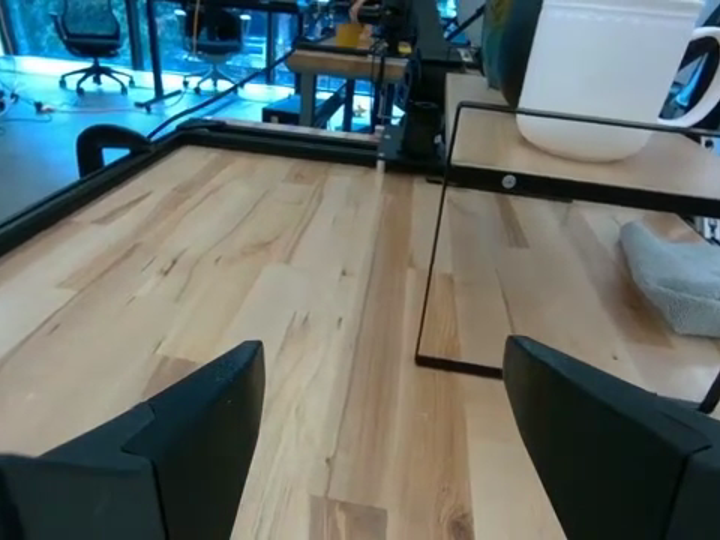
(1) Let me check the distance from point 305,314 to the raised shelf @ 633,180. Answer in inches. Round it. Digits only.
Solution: 10
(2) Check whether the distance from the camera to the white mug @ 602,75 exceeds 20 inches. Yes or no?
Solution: No
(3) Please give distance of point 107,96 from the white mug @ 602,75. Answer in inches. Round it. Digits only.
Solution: 187
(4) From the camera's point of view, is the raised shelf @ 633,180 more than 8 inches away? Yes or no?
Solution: Yes
